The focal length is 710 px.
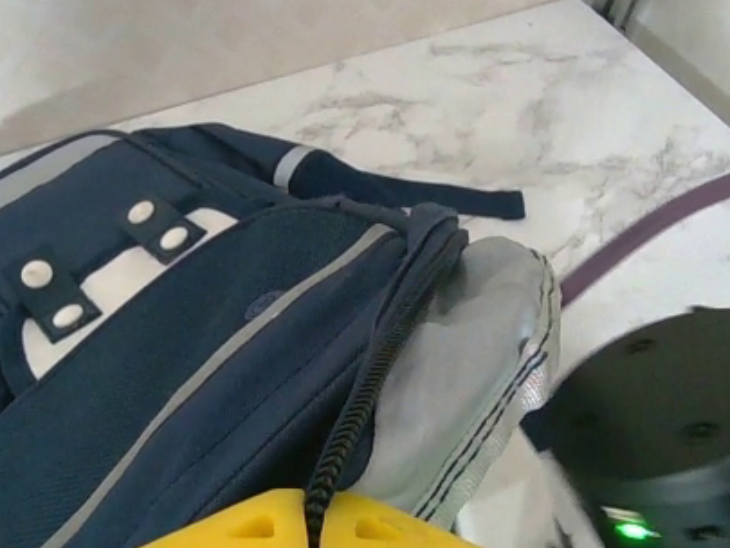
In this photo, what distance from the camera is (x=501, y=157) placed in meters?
0.539

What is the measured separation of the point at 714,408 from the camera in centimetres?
14.1

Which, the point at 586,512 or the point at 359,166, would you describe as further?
the point at 359,166

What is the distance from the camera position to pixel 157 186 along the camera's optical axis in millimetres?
393

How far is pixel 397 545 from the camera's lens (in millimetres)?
75

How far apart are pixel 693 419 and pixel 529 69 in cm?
51.0

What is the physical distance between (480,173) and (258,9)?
19.7cm

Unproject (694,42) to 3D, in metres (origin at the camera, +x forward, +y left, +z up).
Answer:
(0.659, -0.291, 0.205)

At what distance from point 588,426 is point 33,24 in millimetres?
415

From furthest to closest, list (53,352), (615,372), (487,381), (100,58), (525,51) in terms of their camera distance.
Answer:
(525,51)
(100,58)
(53,352)
(615,372)
(487,381)

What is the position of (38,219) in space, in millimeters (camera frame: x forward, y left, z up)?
(373, 178, 30)

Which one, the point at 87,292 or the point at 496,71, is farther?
the point at 496,71

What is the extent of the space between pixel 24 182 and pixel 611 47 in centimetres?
49.7

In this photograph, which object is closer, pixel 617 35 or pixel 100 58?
pixel 100 58

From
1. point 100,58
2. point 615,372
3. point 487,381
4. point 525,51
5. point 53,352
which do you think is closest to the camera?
point 487,381

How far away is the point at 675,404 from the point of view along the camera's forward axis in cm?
14.8

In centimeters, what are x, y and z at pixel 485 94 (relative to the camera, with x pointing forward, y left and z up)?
(58.1, -9.5, 14.3)

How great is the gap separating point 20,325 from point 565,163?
0.394 m

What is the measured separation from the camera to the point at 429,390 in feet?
0.417

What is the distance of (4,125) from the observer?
1.537 feet

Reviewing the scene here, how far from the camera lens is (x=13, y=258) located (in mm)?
357

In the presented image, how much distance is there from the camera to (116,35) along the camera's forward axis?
462mm
